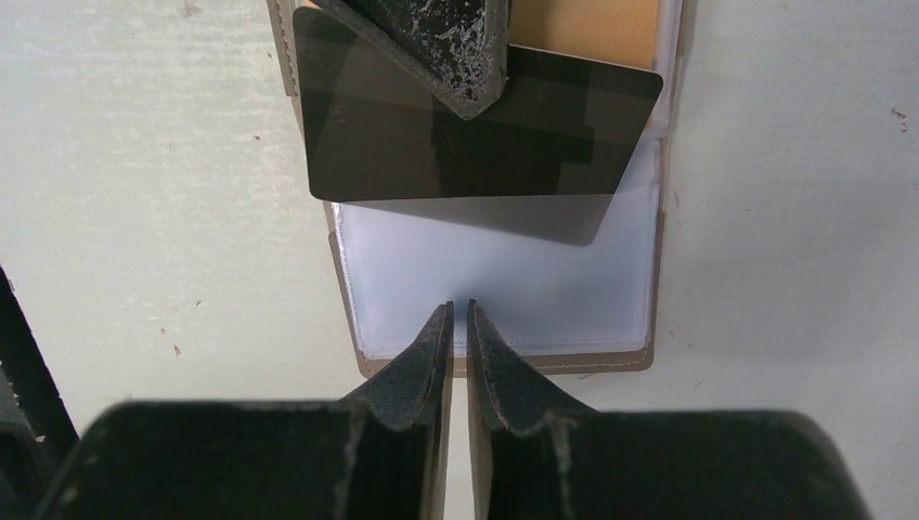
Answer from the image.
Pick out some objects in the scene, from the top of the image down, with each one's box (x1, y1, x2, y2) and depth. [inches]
- orange cardboard piece: [510, 0, 659, 69]; 4.4 in
- white rectangular box: [268, 0, 683, 376]; 5.9 in

